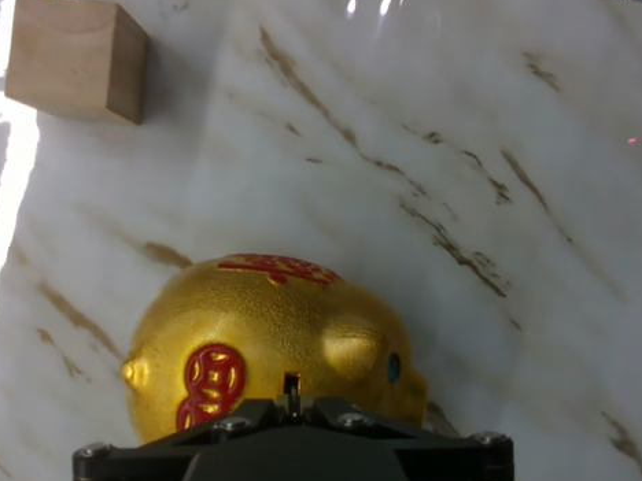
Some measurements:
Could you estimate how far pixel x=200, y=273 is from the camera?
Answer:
0.312 metres
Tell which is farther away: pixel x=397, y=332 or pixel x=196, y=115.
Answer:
pixel x=196, y=115
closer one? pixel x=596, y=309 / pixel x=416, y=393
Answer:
pixel x=416, y=393
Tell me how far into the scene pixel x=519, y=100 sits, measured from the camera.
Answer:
0.392 metres
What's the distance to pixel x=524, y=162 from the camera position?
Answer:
0.392 metres
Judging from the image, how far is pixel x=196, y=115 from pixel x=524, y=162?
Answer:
0.210 metres
